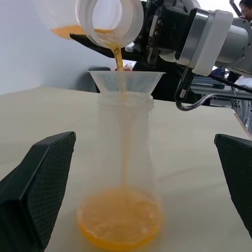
Looking through the camera, the spot at (243, 132) is about 516 millimeters away.
Looking through the camera, the spot at (193, 51) is about 188 millimeters away.
Looking through the camera, the spot at (166, 230) is about 207 millimeters away.
Looking through the camera, the spot at (34, 239) is about 64 millimeters away.
Looking through the camera, the spot at (151, 216) is about 220 millimeters away.
Looking through the camera, the spot at (216, 56) is about 185 millimeters away.
